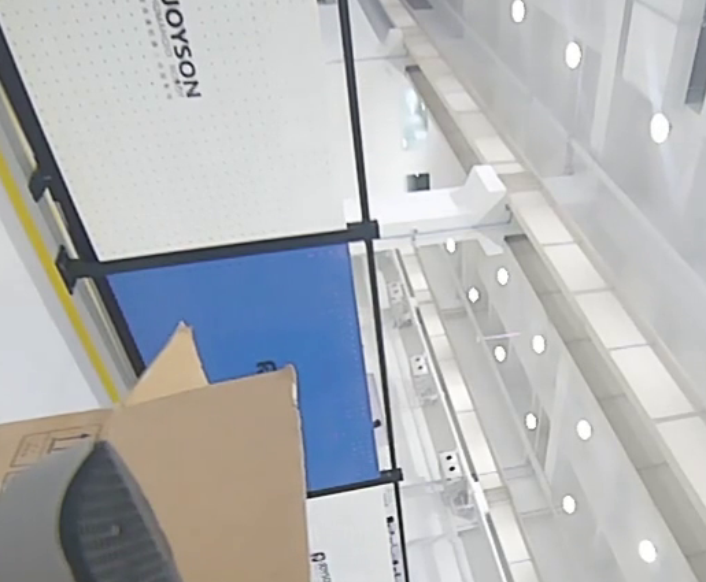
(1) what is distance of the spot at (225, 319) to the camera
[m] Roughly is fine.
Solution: 2.93
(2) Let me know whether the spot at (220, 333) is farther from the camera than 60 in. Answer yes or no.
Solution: Yes.
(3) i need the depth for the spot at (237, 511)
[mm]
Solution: 344
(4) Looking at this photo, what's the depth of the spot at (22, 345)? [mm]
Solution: 2224
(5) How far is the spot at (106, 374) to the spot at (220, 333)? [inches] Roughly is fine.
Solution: 19
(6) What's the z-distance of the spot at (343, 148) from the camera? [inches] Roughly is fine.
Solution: 104
